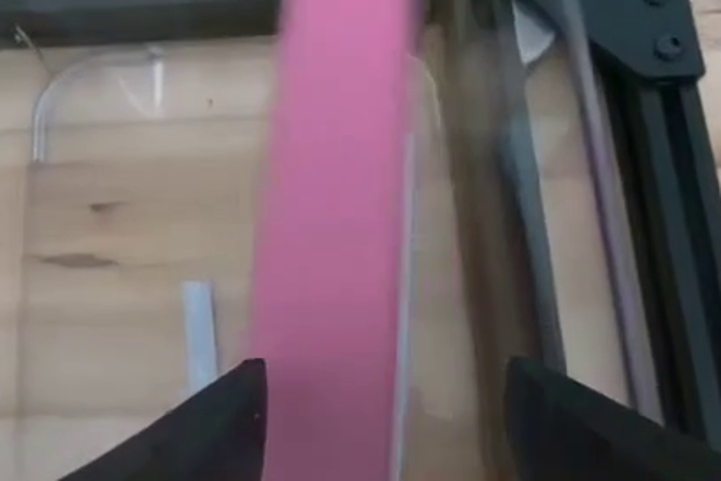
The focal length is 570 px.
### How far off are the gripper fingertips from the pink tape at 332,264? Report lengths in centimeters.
Around 2.9 cm, I'd say.

